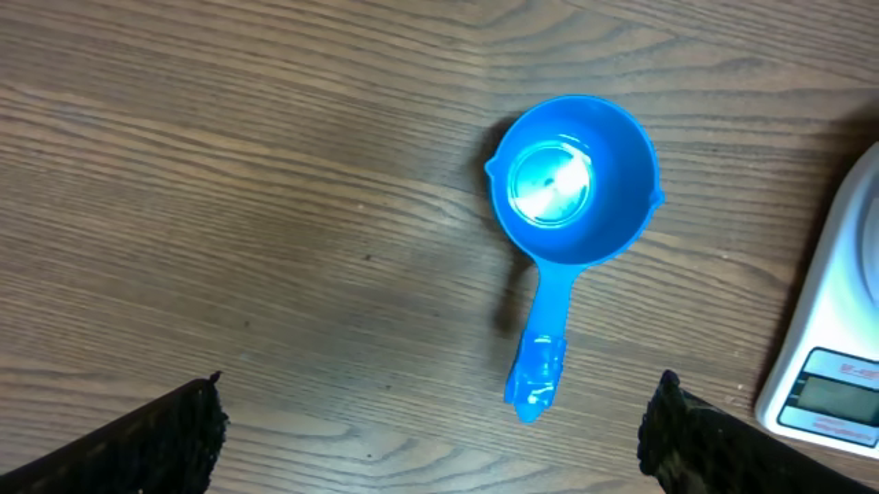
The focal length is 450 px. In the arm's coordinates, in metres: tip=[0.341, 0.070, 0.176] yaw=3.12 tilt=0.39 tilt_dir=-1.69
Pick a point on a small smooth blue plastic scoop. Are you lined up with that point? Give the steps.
Small smooth blue plastic scoop: pixel (572, 169)
Spot straight below the gripper: (428, 281)
Gap right in the picture ≈ 0.086 m
Gap up in the picture ≈ 0.069 m
Picture right, in the arm's axes = (cos(yaw), sin(yaw)) = (cos(3.12), sin(3.12)) = (-1.000, 0.022)
Picture up, in the arm's axes = (-sin(yaw), cos(yaw)) = (-0.022, -1.000)
Move = gap right × picture right + gap up × picture up = 0.086 × (-1.000, 0.022) + 0.069 × (-0.022, -1.000) = (-0.088, -0.067) m
New position = tip + move = (0.341, 0.070) + (-0.088, -0.067) = (0.253, 0.003) m
Distance to move = √((-0.088)² + (-0.067)²) = 0.111 m
Lined up (within 0.02 m)? 0.111 ≥ 0.02, so no
